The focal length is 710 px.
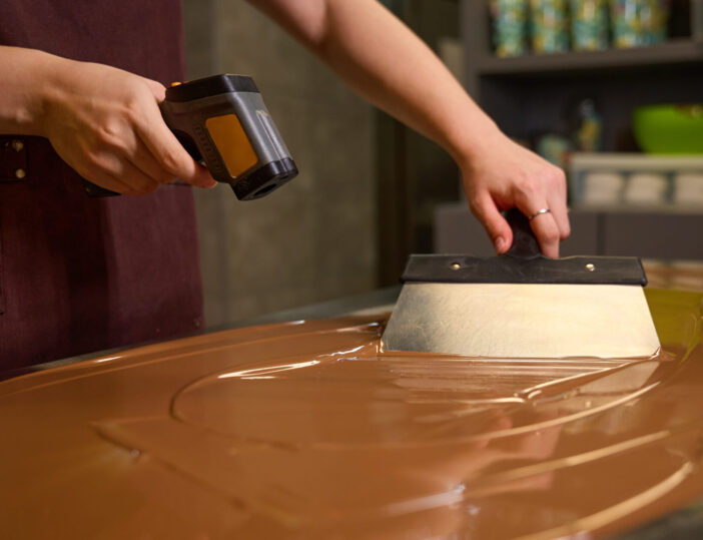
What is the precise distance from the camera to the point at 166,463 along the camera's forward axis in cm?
43

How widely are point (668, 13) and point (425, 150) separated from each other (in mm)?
1430

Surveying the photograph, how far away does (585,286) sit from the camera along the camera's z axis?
72 cm

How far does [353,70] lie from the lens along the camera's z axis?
962 mm

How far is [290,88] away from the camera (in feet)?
9.81

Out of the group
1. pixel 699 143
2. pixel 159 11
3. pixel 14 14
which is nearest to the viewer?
pixel 14 14

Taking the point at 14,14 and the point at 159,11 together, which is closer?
the point at 14,14

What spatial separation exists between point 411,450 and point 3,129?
0.49m

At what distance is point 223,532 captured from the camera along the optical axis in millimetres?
352

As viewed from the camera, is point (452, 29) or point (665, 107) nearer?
point (665, 107)

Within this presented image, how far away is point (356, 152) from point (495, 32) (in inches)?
46.1

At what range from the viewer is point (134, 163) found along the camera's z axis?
0.63 metres

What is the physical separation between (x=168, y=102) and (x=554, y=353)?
41 cm

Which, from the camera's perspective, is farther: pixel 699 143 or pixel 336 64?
pixel 699 143

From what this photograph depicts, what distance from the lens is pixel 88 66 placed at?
61 centimetres

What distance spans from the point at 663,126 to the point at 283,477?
2.02 metres

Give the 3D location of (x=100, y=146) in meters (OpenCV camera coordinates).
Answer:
(-0.22, -0.11, 0.61)

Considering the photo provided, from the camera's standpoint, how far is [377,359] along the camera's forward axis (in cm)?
67

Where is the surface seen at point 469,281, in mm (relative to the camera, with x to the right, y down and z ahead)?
(123, 12, 749)

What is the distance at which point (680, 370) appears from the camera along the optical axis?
60 centimetres

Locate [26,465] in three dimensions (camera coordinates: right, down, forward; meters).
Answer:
(-0.20, 0.12, 0.44)

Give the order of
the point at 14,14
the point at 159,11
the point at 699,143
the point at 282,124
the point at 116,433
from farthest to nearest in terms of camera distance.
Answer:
the point at 282,124, the point at 699,143, the point at 159,11, the point at 14,14, the point at 116,433

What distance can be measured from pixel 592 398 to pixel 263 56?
2.57 metres
